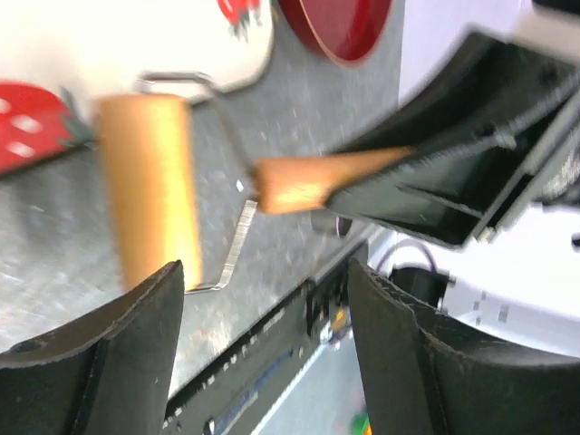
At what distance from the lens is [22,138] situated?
0.18 m

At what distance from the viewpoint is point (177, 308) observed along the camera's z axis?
13.1cm

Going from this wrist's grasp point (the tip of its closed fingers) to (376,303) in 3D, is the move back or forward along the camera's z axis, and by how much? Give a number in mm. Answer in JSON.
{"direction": "back", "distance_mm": 40}

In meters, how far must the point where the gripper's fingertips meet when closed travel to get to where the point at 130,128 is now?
0.08

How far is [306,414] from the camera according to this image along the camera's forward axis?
1.877 feet

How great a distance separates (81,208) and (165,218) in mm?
76

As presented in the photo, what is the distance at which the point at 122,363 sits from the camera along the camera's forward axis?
8.3 cm

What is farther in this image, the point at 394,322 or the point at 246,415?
the point at 246,415

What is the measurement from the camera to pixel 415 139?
0.23 metres

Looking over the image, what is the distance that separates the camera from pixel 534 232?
71.0 centimetres

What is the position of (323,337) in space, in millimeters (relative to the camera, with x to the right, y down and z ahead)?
(48, 173, 568)

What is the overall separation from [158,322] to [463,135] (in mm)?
163

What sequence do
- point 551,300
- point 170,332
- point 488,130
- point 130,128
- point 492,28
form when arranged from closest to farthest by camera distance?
point 170,332 → point 130,128 → point 488,130 → point 492,28 → point 551,300

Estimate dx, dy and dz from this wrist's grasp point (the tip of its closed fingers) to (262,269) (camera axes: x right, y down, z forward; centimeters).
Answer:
(-2.0, 3.5, 25.6)

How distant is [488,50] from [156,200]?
0.19 m

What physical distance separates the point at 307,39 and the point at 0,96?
28.8 centimetres

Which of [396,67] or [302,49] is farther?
[396,67]

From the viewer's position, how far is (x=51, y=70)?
0.19 meters

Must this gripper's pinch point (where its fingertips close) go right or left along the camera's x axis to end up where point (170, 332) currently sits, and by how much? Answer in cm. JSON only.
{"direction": "left", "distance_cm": 2.9}

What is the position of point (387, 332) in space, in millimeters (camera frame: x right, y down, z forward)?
(24, 29, 99)

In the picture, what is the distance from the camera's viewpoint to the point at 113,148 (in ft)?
0.54

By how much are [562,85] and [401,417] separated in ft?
0.53

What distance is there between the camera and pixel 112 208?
176 mm

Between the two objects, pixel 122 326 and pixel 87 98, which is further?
pixel 87 98

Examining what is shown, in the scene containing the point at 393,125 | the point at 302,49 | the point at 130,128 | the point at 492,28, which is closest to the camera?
the point at 130,128

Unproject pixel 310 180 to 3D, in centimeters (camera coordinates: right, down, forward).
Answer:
(1.0, -1.8, 19.5)

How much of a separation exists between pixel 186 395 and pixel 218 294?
0.09 m
